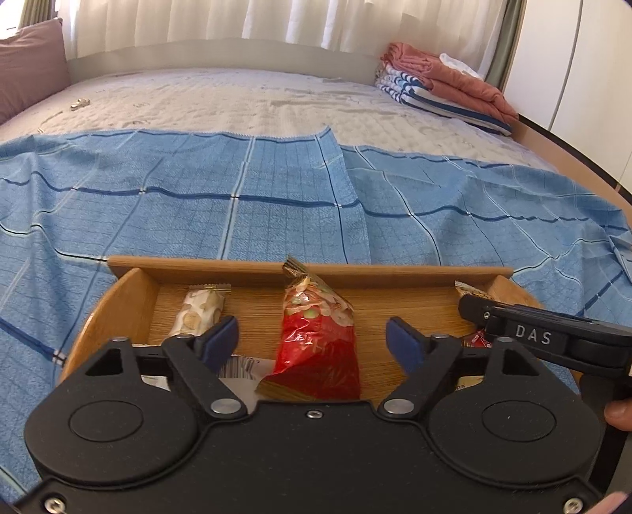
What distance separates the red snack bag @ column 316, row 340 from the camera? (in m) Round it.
0.14 metres or so.

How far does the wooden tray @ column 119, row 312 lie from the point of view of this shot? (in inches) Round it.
It's roughly 6 inches from the lens.

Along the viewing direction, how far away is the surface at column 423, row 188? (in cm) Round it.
Roughly 40 centimetres from the viewpoint.

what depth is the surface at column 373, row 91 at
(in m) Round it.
1.09 metres.

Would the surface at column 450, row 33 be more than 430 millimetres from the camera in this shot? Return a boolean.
true

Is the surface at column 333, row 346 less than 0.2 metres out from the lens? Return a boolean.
true

